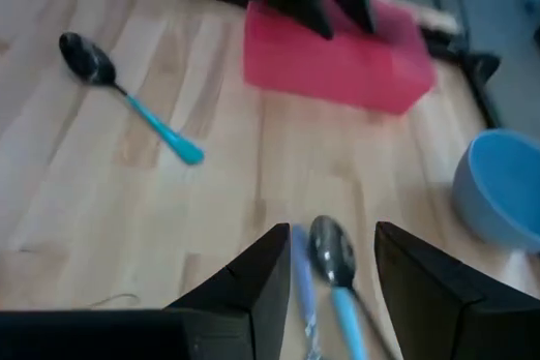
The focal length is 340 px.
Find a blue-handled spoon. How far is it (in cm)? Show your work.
Location: (87, 60)
Endpoints: (61, 35), (190, 164)
Span in the image = √((190 − 61)² + (164 − 35)²) = 182 px
Real span ≈ 19.2 cm
Distance = focal length × real span ÷ span in the image = 340 × 19.2 ÷ 182 = 35.9 cm
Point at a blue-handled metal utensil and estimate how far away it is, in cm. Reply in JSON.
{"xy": [299, 238], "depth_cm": 32.4}
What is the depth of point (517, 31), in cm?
307.7
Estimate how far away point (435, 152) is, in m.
0.46
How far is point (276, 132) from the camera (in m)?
0.40
